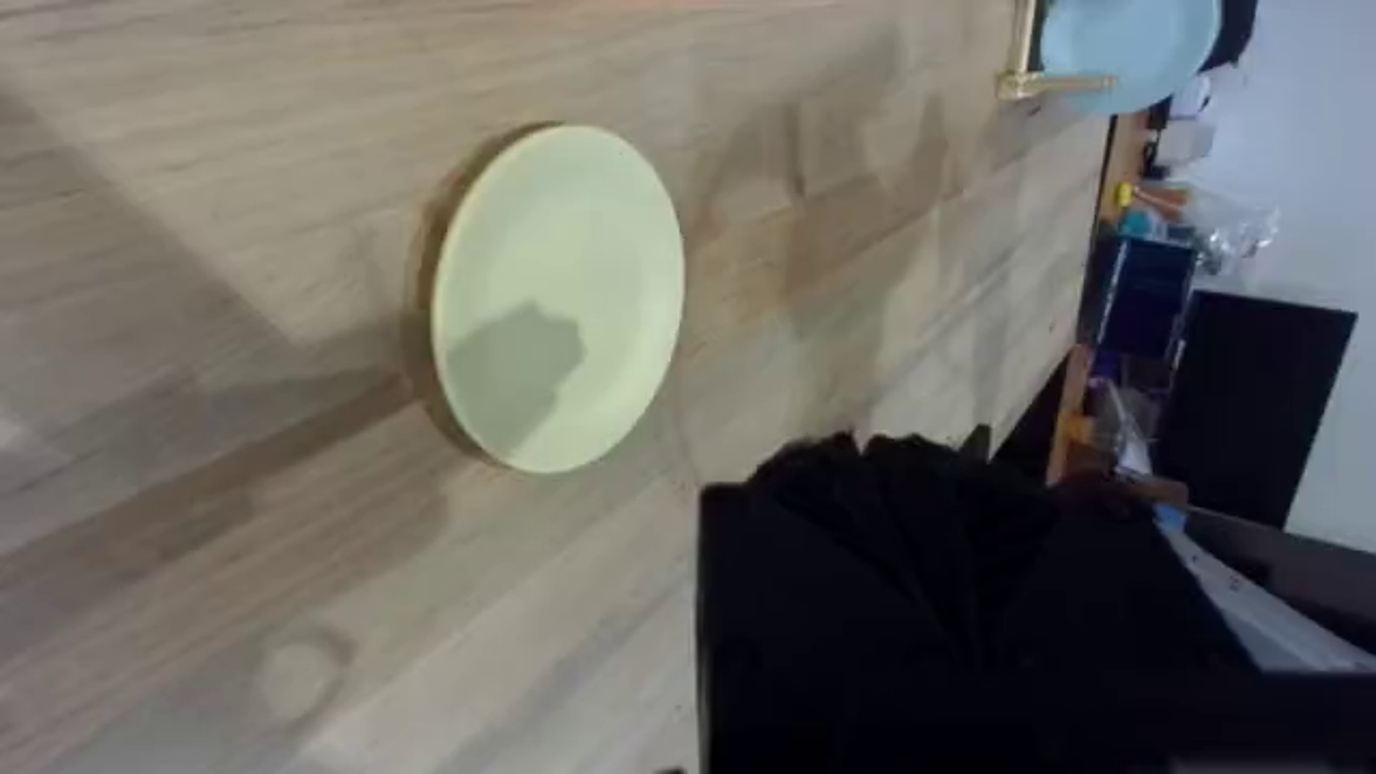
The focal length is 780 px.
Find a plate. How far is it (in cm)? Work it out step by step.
Location: (555, 304)
Edges: (556, 127), (556, 471)
Size in the image = 471 - 127 = 344 px
Physical size ≈ 11.4 cm
Distance = focal length * physical size / size in the image = 780 * 11.4 / 344 = 25.8 cm
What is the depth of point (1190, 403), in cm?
220.0
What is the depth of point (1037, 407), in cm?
211.5
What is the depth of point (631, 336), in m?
0.29
